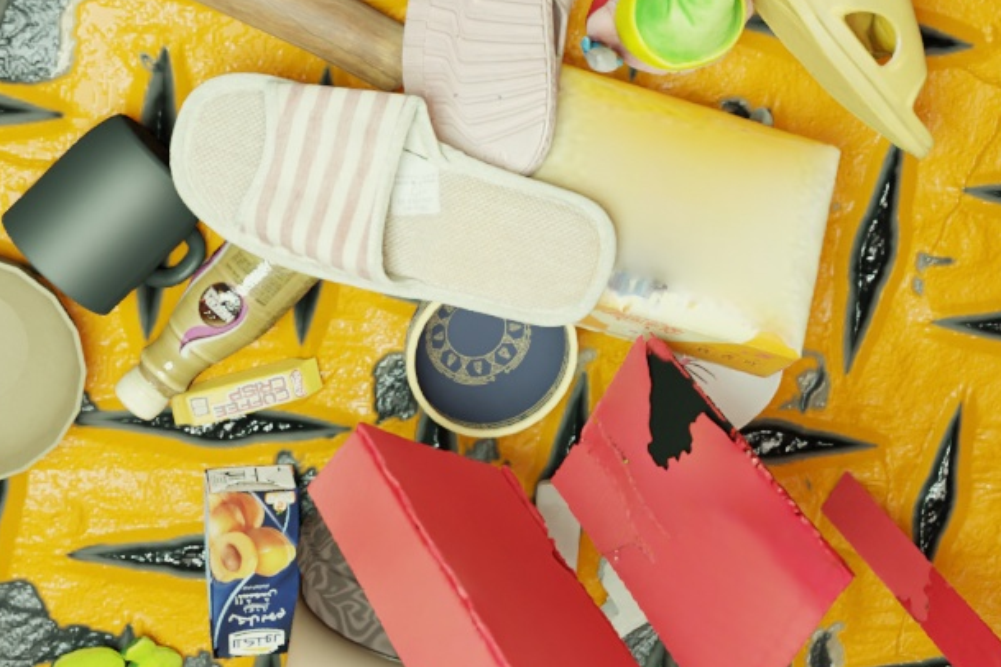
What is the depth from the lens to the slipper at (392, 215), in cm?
85.1
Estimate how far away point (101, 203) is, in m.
0.872
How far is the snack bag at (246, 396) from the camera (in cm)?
99.4
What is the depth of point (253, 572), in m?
1.008
